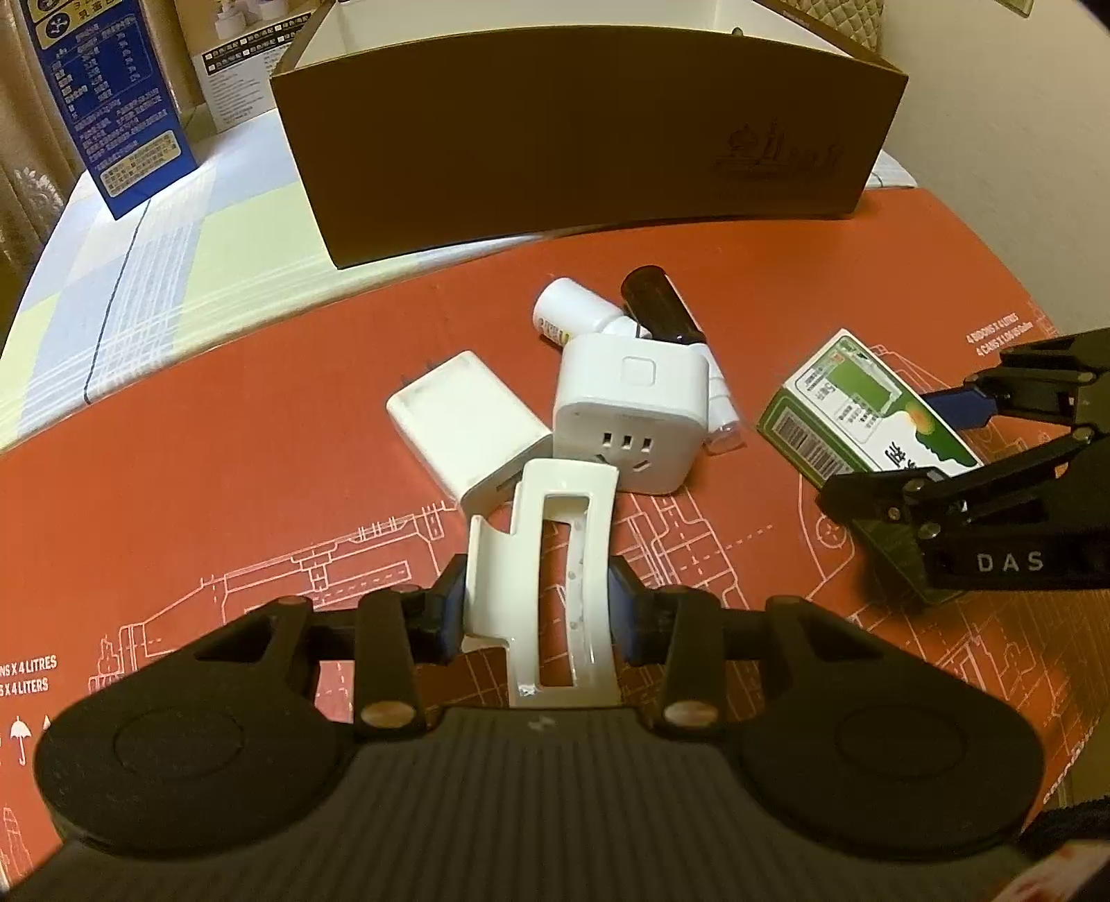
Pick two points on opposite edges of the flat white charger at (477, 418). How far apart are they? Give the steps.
Real size ~ 4.1 cm
Edges: (427, 468), (508, 388)
Apparent size = sqrt((508 - 427)**2 + (468 - 388)**2) = 114 px
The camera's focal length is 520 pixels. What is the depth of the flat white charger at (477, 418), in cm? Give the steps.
Distance = focal length * real size / apparent size = 520 * 4.1 / 114 = 18.7 cm
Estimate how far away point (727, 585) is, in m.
0.176
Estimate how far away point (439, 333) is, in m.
0.236
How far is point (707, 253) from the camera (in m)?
0.266
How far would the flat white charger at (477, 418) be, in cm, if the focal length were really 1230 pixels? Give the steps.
Distance = focal length * real size / apparent size = 1230 * 4.1 / 114 = 44.2 cm
